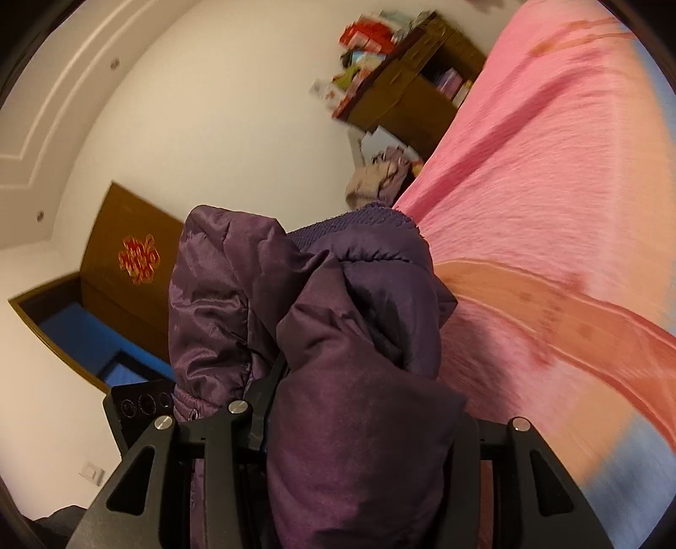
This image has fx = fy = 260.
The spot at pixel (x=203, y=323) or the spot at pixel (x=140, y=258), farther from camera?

The spot at pixel (x=140, y=258).

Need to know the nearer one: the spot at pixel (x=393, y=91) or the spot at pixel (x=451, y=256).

The spot at pixel (x=451, y=256).

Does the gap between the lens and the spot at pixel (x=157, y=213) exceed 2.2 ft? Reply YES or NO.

YES.

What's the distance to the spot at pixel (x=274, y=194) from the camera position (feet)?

5.2 ft.

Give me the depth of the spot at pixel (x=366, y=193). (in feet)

4.8 ft.

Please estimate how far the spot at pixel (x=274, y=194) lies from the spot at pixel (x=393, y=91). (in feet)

3.3 ft.

